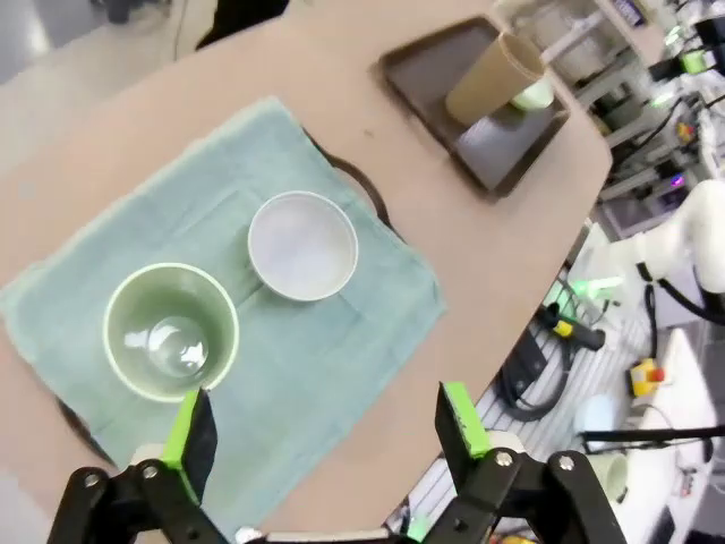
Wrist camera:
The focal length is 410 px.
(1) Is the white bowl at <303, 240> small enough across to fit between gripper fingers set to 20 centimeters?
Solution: yes
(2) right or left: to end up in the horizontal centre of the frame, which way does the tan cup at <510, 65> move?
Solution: left
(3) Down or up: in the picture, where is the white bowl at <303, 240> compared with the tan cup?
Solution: down
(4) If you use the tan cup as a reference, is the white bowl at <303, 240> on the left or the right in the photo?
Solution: left
